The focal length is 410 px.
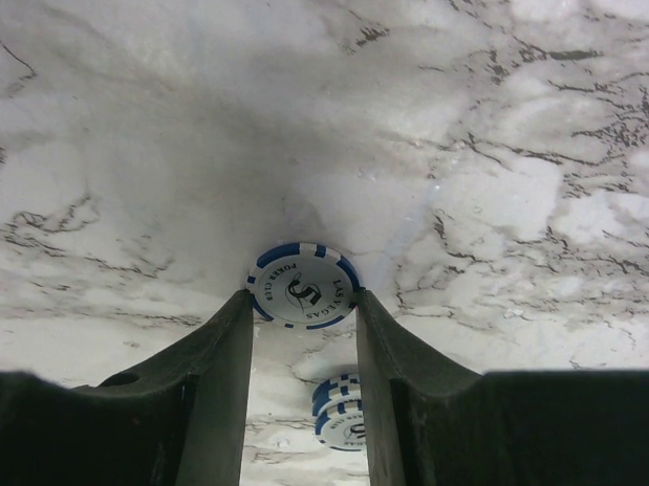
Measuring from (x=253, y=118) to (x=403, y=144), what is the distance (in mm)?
42

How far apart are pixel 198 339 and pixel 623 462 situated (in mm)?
86

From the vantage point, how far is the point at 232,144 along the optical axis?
4.52 inches

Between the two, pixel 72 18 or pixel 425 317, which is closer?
pixel 72 18

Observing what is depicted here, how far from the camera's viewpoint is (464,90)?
10.8 centimetres

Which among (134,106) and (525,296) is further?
(525,296)

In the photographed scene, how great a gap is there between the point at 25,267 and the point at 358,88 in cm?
12.4

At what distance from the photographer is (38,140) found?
0.111m

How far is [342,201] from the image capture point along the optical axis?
128mm

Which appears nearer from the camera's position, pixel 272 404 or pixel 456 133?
pixel 456 133

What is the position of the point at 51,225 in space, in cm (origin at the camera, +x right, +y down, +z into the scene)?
(-8.6, -0.5, 12.8)

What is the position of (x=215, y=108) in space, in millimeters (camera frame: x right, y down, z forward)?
(-29, -35, 108)

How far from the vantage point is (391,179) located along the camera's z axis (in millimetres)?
124

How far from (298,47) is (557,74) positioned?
6.8 centimetres

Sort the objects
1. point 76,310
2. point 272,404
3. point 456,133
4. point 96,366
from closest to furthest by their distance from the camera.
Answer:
1. point 456,133
2. point 76,310
3. point 96,366
4. point 272,404

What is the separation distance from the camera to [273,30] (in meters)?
0.098

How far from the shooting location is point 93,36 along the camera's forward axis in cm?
9.6

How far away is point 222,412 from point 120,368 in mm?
107

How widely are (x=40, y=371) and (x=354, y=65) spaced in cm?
17.7

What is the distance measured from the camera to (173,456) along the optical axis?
0.061 metres

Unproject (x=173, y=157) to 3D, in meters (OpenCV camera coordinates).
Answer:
(-0.043, -0.024, 0.116)

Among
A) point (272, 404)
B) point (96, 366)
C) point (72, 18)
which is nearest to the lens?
point (72, 18)

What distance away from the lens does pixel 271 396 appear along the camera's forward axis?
193 millimetres
